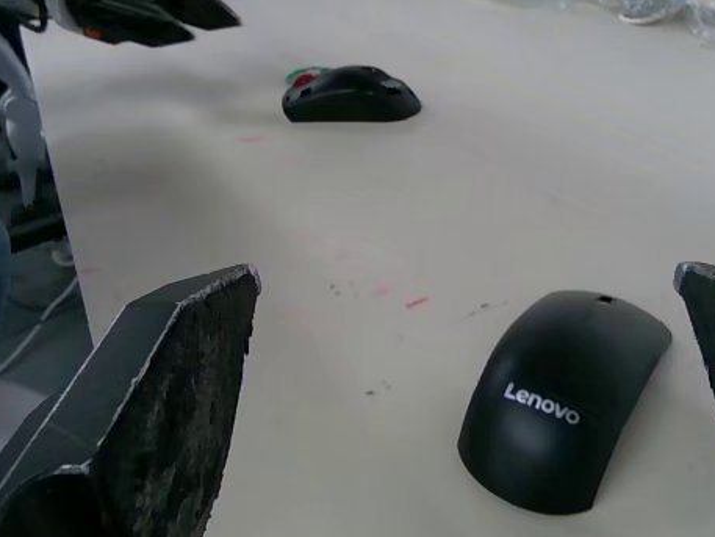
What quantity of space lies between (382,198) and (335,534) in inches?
8.52

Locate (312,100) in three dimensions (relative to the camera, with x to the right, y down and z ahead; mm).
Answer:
(-34, -127, 467)

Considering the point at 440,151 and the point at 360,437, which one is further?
the point at 440,151

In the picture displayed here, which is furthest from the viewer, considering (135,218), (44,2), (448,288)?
(44,2)

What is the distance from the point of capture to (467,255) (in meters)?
0.32

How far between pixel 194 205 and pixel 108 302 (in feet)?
0.31

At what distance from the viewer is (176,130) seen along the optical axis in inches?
18.87

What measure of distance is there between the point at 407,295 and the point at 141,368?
233 millimetres

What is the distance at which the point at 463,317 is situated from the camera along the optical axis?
279mm

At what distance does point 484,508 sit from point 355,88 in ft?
1.11

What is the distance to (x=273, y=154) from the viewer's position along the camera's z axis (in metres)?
0.44

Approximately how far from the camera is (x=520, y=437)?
0.20 m

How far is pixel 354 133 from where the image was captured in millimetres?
460

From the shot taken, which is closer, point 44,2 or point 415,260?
point 415,260

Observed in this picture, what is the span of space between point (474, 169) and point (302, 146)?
127 millimetres

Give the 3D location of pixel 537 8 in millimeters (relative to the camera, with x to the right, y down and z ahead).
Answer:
(231, -334, 761)

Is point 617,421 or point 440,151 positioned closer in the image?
point 617,421

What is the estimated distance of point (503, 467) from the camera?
0.20m

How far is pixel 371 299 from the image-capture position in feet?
0.97

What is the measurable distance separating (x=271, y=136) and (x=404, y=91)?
0.11 m

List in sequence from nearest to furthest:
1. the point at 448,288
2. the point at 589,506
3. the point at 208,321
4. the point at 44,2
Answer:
the point at 208,321
the point at 589,506
the point at 448,288
the point at 44,2

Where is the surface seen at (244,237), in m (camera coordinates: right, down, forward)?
(-0.061, -0.017, 0.346)

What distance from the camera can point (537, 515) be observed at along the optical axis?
0.20m
